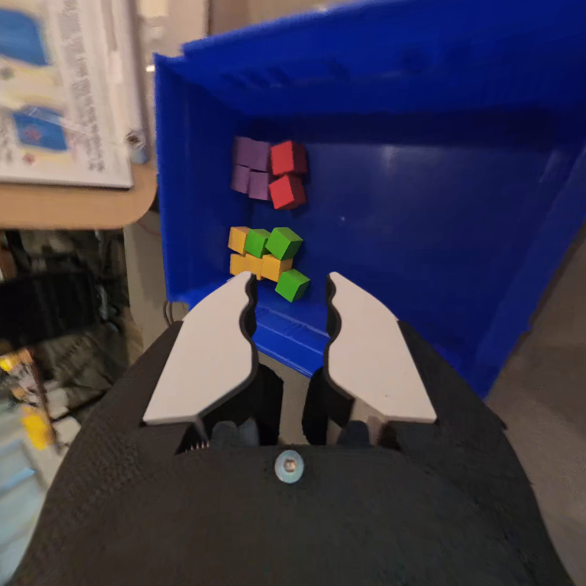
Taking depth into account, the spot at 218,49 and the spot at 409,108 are 14 centimetres apart.
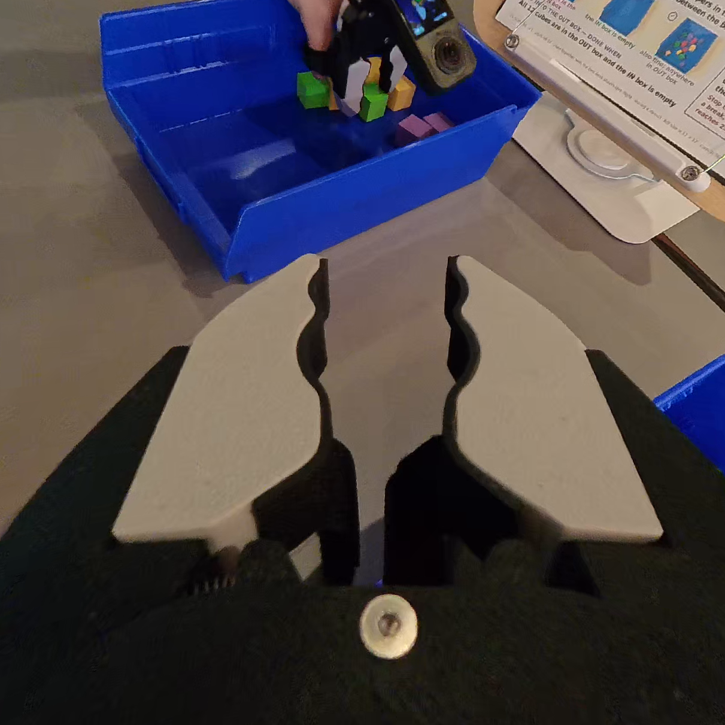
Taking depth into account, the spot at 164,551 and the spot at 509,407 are 5 centimetres apart.
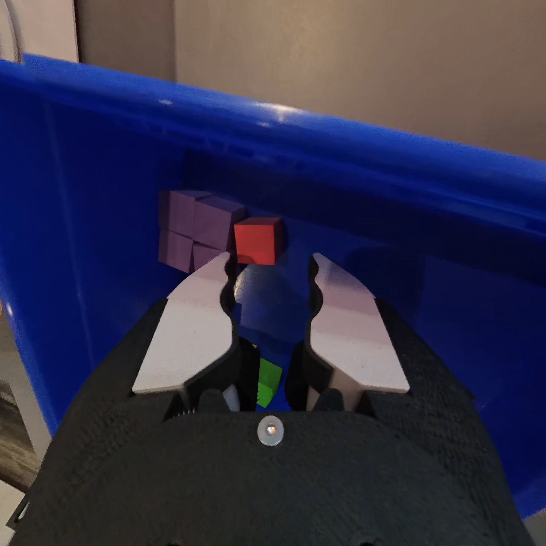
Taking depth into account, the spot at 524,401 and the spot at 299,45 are 26 centimetres apart.
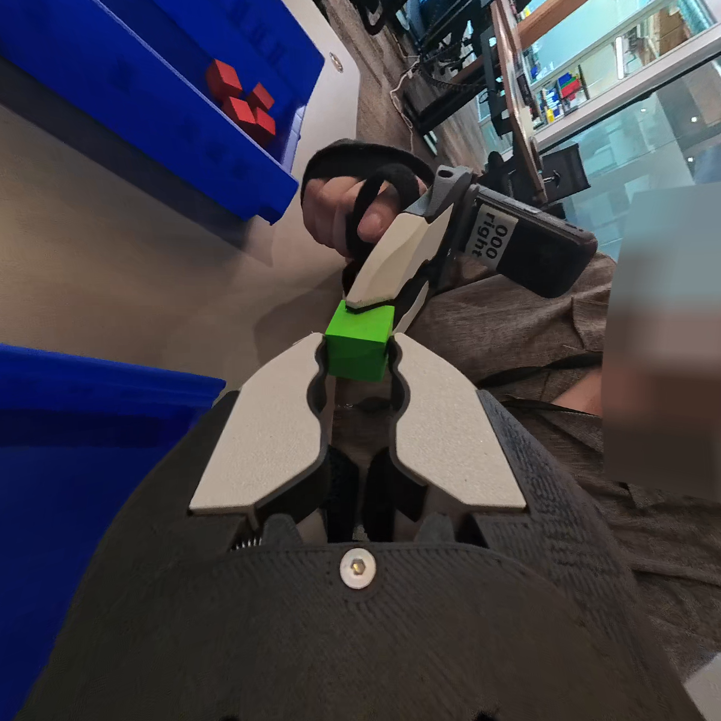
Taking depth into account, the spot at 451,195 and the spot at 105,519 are 31 centimetres apart.
